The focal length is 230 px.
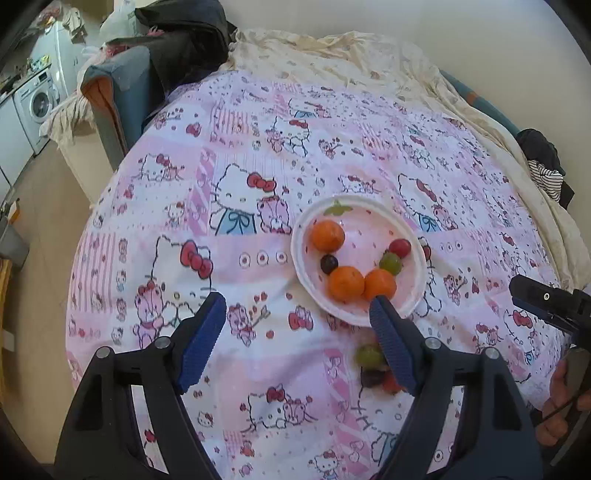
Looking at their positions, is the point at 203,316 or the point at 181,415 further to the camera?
the point at 203,316

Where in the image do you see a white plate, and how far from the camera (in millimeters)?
(301, 264), 266 millimeters

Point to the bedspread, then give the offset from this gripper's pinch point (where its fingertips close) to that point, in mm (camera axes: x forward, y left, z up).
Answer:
[258, 147], offset (246, 68, 193)

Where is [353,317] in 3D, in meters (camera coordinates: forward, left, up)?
(0.239, -0.063, -0.090)

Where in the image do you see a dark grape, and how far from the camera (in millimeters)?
(328,264), 282 millimeters

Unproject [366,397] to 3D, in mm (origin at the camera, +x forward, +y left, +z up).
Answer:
(203, -79, -182)

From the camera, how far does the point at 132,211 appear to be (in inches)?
9.23

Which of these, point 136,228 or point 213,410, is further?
point 136,228

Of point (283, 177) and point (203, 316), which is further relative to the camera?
point (283, 177)

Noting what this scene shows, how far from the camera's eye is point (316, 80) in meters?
0.70

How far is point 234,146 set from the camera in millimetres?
361

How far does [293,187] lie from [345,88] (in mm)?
602

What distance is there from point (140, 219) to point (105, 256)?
0.07m

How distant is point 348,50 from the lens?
935 millimetres

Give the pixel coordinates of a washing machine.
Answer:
[37,103]

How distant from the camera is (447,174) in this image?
0.46 m

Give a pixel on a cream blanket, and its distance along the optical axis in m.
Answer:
(332, 48), 0.939 m

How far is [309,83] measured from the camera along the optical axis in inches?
26.72

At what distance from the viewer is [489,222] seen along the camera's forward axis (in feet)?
1.28

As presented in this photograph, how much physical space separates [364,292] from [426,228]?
18.7 cm

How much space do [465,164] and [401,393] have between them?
2.108 ft

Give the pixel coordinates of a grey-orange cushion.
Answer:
(110, 85)

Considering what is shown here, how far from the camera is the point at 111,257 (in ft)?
0.67
